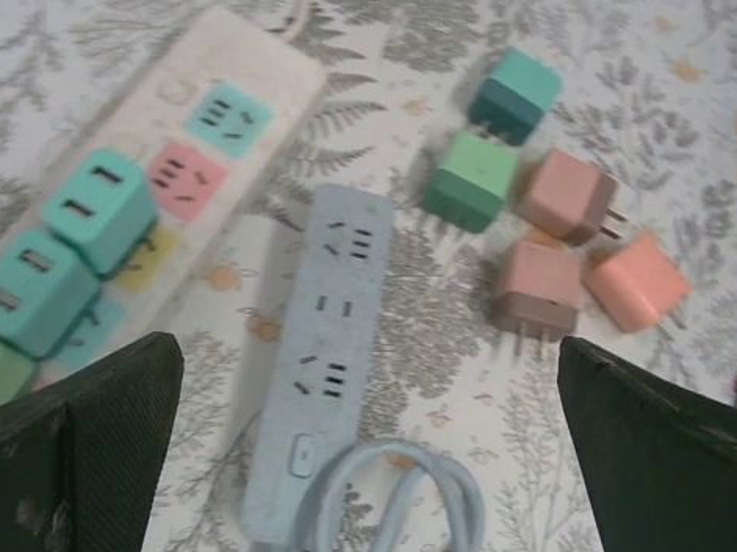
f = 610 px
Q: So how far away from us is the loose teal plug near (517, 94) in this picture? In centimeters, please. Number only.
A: 35.9
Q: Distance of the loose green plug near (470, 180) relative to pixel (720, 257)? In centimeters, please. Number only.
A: 17.9
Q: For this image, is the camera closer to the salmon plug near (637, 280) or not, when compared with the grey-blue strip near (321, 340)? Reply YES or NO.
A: NO
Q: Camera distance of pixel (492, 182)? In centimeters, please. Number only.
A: 33.8
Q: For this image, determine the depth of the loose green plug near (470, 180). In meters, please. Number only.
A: 0.335
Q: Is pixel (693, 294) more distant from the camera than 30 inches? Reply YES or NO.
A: NO
